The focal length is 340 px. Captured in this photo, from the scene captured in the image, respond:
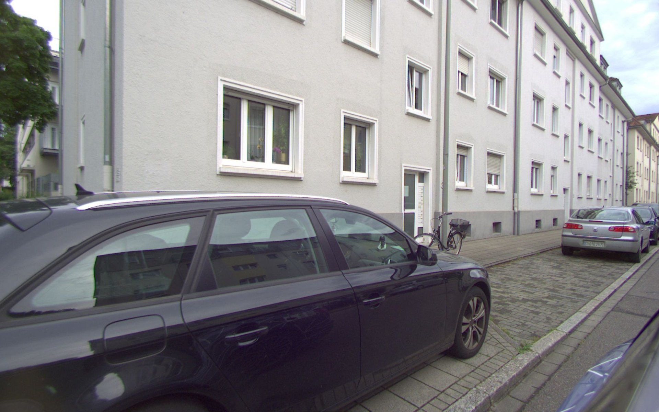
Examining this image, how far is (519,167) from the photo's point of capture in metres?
14.6

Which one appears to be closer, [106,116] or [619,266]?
[106,116]

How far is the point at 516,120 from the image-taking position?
14540 millimetres

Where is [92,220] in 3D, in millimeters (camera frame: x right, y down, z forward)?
(-909, 69, 1334)

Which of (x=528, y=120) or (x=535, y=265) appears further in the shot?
(x=528, y=120)

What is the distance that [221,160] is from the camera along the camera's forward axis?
6.05 metres

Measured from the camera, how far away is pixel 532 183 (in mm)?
15508

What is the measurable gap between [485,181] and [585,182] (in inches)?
563

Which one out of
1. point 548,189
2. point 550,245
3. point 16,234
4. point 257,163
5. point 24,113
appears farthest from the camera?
point 548,189

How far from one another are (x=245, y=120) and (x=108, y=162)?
236 centimetres

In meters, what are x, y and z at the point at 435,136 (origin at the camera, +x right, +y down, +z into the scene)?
(3.43, -1.96, 10.61)

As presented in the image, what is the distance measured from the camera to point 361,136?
29.7 feet

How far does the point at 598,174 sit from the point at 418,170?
21.8 metres

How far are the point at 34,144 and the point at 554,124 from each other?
33.8 m

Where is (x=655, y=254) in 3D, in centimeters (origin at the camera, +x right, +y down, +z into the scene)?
(971, 149, 1001)

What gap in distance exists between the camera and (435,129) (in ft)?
34.8

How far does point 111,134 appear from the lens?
209 inches

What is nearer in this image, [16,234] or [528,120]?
[16,234]

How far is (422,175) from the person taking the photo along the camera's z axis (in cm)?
1068

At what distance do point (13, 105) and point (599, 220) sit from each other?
885 inches

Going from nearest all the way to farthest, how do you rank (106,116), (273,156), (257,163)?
(106,116)
(257,163)
(273,156)

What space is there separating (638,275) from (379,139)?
622 cm

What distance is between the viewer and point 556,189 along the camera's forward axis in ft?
60.2
